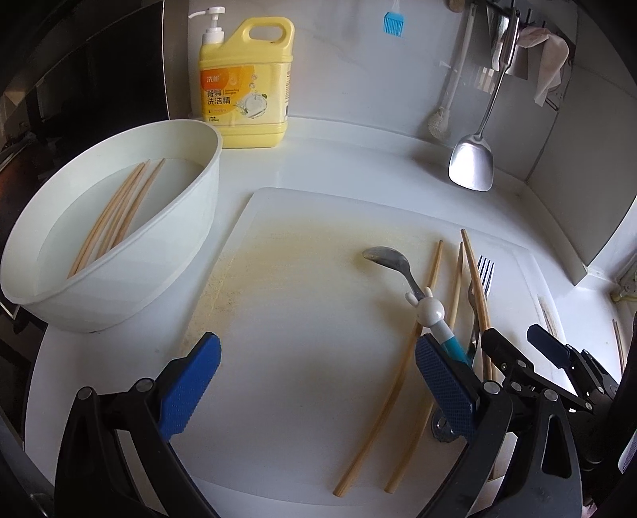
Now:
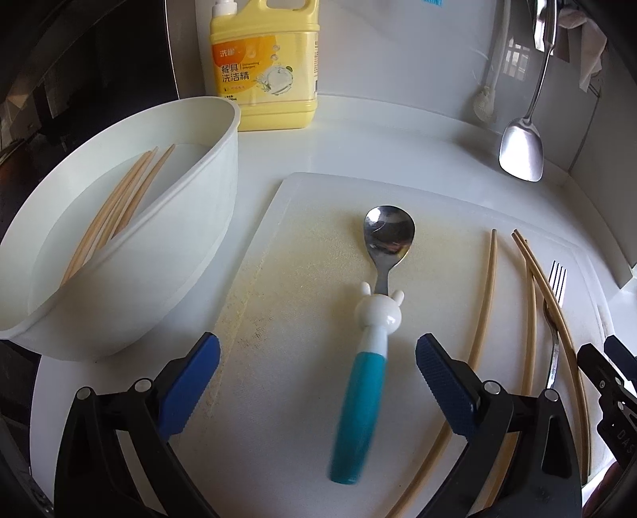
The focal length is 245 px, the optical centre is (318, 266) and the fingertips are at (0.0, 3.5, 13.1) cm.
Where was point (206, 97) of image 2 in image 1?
[194, 120]
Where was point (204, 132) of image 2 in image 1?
[191, 150]
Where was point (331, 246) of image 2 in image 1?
[293, 248]
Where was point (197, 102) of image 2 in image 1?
[186, 124]
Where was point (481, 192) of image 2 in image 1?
[431, 202]
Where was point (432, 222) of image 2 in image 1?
[380, 230]
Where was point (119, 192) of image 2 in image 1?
[119, 197]
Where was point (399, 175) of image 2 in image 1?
[355, 190]
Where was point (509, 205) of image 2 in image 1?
[457, 214]
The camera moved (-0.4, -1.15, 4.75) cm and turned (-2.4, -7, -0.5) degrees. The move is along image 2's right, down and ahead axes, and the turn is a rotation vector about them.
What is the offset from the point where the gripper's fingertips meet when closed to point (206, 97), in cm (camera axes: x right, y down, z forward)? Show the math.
Match in image 1: (194, 120)
Lens distortion: too large to triangulate
Depth by eye ~ 18.0 cm
Right of the camera ~ -11.0 cm
Down from the camera ~ -16.7 cm
From the fingertips = (right, down, depth) - fingertips = (-11.0, -16.7, 18.0) - (0.0, 3.5, 13.1) = (-11.0, -20.2, 4.9) cm
Between the fingers? no
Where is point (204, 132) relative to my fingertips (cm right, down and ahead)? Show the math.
Match in image 1: (191, 150)
Lens distortion: too large to triangulate
Depth by eye ~ 21.1 cm
Right of the camera ~ -12.1 cm
Down from the camera ~ -14.2 cm
From the fingertips = (right, down, depth) - fingertips = (-12.1, -14.2, 21.1) - (0.0, 3.5, 13.1) = (-12.1, -17.7, 8.0) cm
Between the fingers? no
